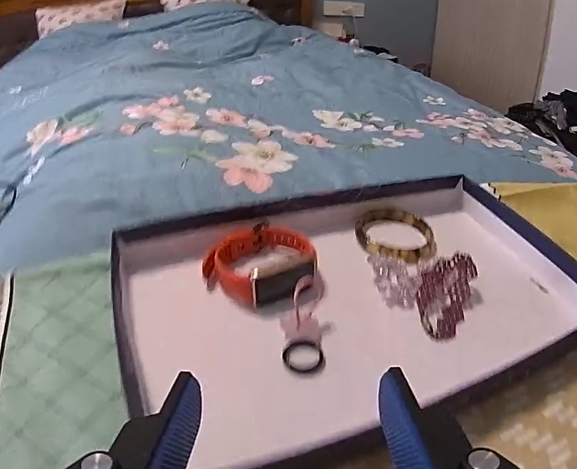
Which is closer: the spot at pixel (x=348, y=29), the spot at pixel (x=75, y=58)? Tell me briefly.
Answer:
The spot at pixel (x=75, y=58), it seems.
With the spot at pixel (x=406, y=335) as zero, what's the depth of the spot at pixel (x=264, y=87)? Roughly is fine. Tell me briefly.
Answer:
I'd say 0.8 m.
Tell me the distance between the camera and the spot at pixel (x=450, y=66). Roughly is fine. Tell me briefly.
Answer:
Estimated at 2.4 m.
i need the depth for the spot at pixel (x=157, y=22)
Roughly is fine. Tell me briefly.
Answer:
Roughly 1.7 m.
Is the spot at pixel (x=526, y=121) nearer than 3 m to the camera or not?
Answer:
Yes.
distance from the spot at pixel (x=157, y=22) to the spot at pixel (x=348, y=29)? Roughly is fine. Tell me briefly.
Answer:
roughly 1.1 m
